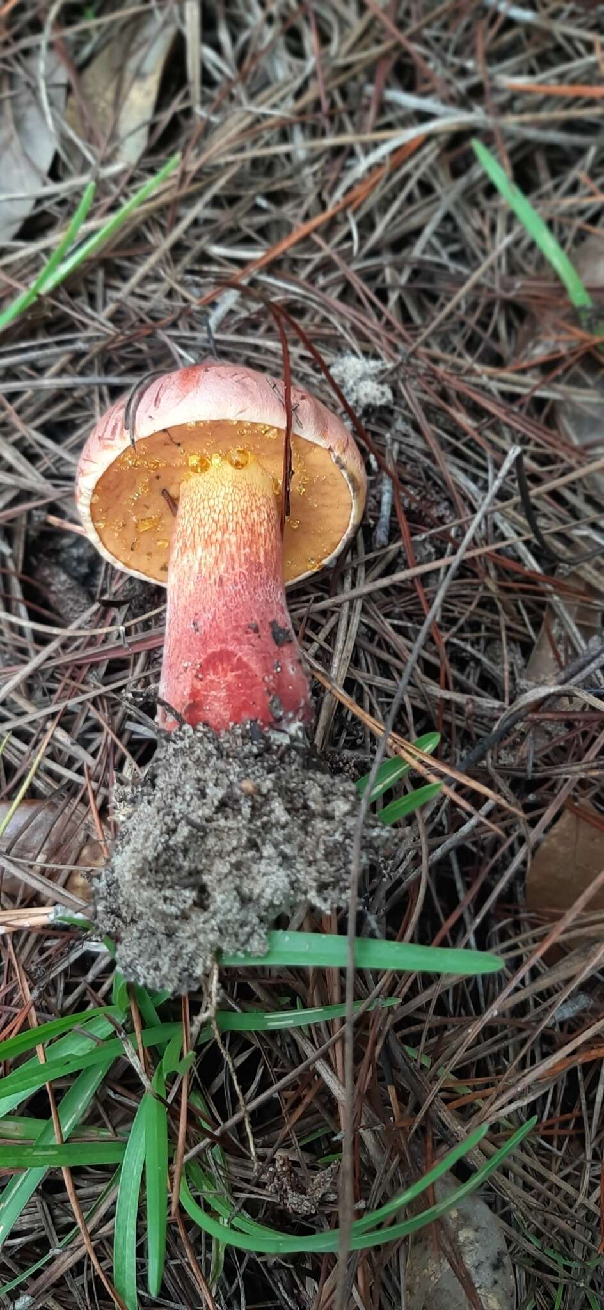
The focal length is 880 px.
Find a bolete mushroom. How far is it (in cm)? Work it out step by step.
Position in the image: (223, 529)
Edge pixels: (207, 362), (241, 721)
Size in pixels = sqrt((241 - 207)**2 + (721 - 362)**2) = 361 px
Physical size ~ 9.6 cm
Depth = focal length * physical size / size in pixels = 880 * 9.6 / 361 = 23.4 cm
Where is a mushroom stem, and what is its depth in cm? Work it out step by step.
Position in the image: (231, 606)
Edge pixels: (223, 458), (233, 721)
Size in pixels = sqrt((233 - 223)**2 + (721 - 458)**2) = 263 px
Physical size ~ 7.0 cm
Depth = focal length * physical size / size in pixels = 880 * 7.0 / 263 = 23.4 cm
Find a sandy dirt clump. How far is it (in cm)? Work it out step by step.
Position in the image: (223, 851)
Edge pixels: (116, 942), (320, 767)
Size in pixels = sqrt((320 - 116)**2 + (942 - 767)**2) = 269 px
Physical size ~ 6.3 cm
Depth = focal length * physical size / size in pixels = 880 * 6.3 / 269 = 20.6 cm
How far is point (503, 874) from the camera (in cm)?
24.9
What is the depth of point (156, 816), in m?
0.209
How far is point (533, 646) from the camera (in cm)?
28.4
